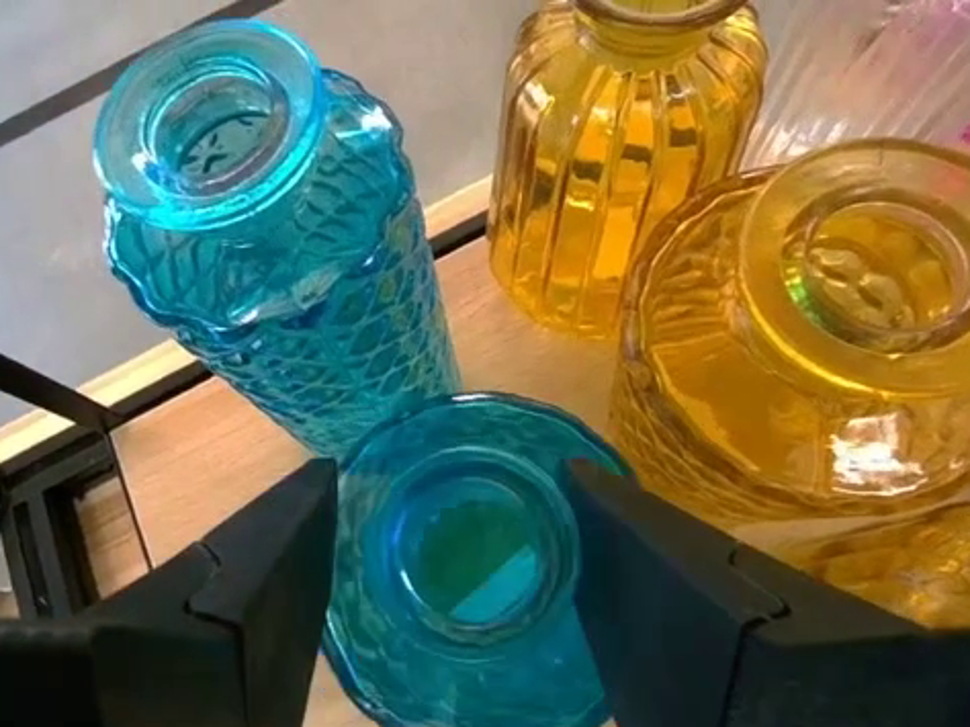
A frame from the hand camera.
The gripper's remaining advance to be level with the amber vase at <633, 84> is 4 cm.
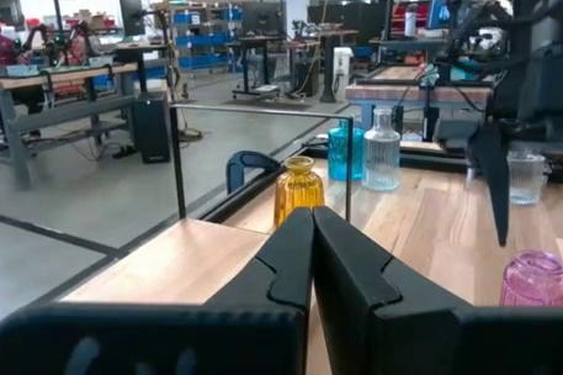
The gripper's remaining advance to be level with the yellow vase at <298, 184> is 32 cm.
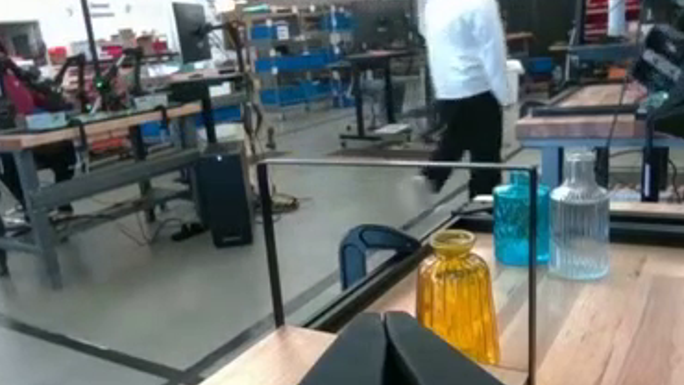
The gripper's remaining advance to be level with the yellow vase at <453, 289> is 31 cm.
